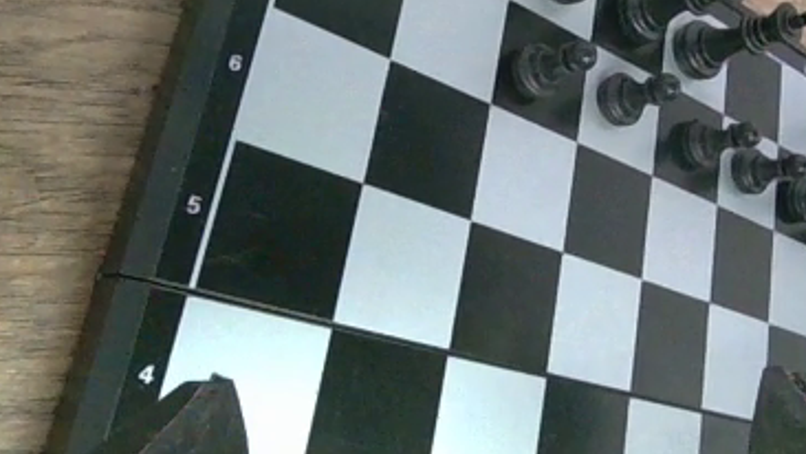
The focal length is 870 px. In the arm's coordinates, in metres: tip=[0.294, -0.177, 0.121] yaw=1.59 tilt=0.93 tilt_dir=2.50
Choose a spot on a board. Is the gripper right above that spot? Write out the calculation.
Board: at (494, 327)
Where the gripper would land: (161, 388)
Offset right in the image ~ 0.075 m
Offset up in the image ~ 0.013 m
Image right, in the arm's axes = (cos(yaw), sin(yaw)) = (cos(1.59), sin(1.59)) = (-0.019, 1.000)
Image up, in the arm's axes = (-sin(yaw), cos(yaw)) = (-1.000, -0.019)
Move = offset right * image right + offset up * image up = 0.075 * (-0.019, 1.000) + 0.013 * (-1.000, -0.019) = (-0.014, 0.075) m
Goal = tip + move = (0.294, -0.177) + (-0.014, 0.075) = (0.280, -0.102) m
Distance to move = sqrt((-0.014)**2 + 0.075**2) = 0.076 m
Lined up (within 0.02 m)? 0.076 >= 0.02, so no
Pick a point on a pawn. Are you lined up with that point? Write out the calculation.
Pawn: at (622, 95)
Where the gripper would land: (161, 388)
Offset right in the image ~ 0.117 m
Offset up in the image ~ 0.078 m
Image right, in the arm's axes = (cos(yaw), sin(yaw)) = (cos(1.59), sin(1.59)) = (-0.019, 1.000)
Image up, in the arm's axes = (-sin(yaw), cos(yaw)) = (-1.000, -0.019)
Move = offset right * image right + offset up * image up = 0.117 * (-0.019, 1.000) + 0.078 * (-1.000, -0.019) = (-0.080, 0.116) m
Goal = tip + move = (0.294, -0.177) + (-0.080, 0.116) = (0.214, -0.061) m
Distance to move = sqrt((-0.080)**2 + 0.116**2) = 0.141 m
Lined up (within 0.02 m)? 0.141 >= 0.02, so no
